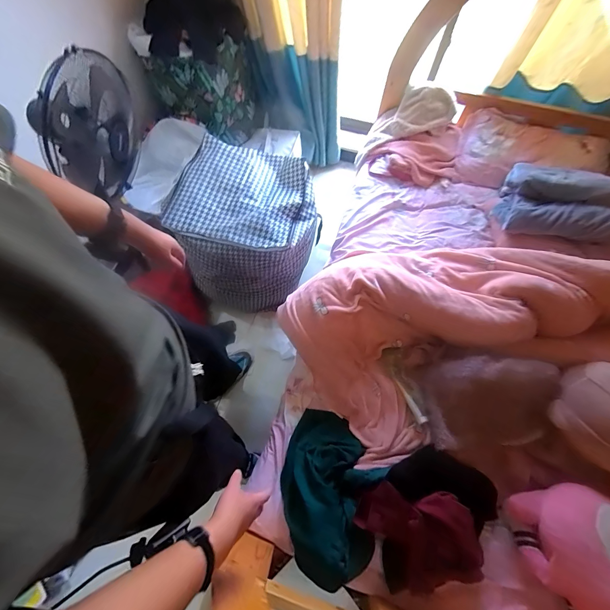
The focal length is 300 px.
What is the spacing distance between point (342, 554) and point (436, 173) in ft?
4.987

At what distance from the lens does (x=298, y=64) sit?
1445 millimetres

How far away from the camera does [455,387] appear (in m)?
0.917

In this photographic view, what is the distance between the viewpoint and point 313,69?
4.763 feet

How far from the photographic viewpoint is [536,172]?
1.218m

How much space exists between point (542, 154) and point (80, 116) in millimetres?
1828

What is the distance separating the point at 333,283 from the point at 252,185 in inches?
21.49

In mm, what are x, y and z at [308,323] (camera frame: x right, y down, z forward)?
(10, 63, 1010)

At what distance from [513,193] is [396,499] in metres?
1.271

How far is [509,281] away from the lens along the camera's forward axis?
0.994m

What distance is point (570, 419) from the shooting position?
0.885 m

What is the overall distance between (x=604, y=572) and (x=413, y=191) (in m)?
1.374

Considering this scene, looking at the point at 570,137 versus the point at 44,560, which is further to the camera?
the point at 570,137

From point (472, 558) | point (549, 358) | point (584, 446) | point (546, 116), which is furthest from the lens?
point (546, 116)

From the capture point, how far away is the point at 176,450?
0.469 m

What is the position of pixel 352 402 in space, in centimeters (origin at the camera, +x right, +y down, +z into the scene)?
(15.6, 32.9, 100.2)

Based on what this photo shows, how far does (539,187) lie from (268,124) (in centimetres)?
135.5

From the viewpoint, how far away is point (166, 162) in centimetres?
140.3

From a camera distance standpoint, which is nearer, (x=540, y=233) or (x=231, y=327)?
(x=540, y=233)

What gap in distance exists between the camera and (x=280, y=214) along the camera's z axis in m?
1.148

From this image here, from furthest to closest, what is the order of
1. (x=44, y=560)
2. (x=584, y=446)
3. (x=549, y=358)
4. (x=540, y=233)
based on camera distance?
1. (x=540, y=233)
2. (x=549, y=358)
3. (x=584, y=446)
4. (x=44, y=560)

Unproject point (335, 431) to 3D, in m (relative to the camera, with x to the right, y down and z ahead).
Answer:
(0.097, 0.406, 0.961)
